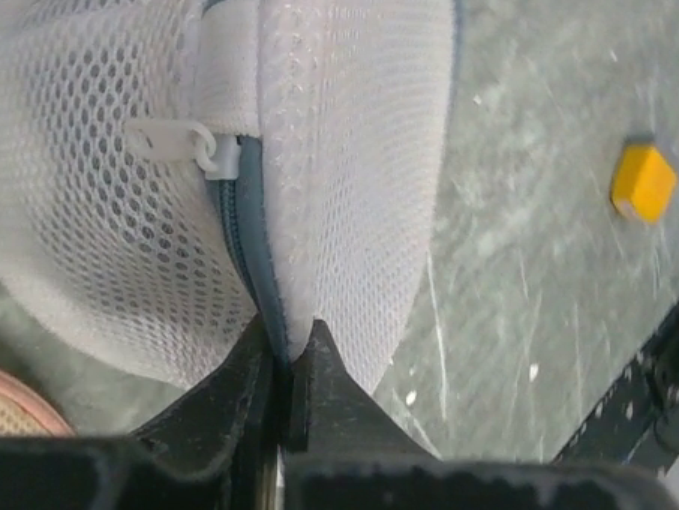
(1) If you stretched a string from the point at (251, 312) straight to the point at (391, 89), how long would it be? Give it in inches. Just the number.
Solution: 2.9
(2) If you stretched a string from the point at (81, 138) straight to the point at (293, 96), how long would it be? Give it in inches. Just the number.
Solution: 1.7
(3) If you stretched a string from the point at (108, 11) straight to the point at (12, 113), how long would it be? Give it in inches. Just the number.
Solution: 1.2
(4) Who is nearer to the camera, the point at (397, 93) or the point at (251, 312)?
Solution: point at (251, 312)
(5) The point at (391, 89) is how far from the camera? Give it in inches. Just the number.
Solution: 6.7
(6) Report the depth value at the point at (12, 113). Give it in inches. Just the number.
Solution: 5.2
(7) What distance separates the point at (108, 11) from the camera? Give it in inches. Just the number.
Solution: 4.8
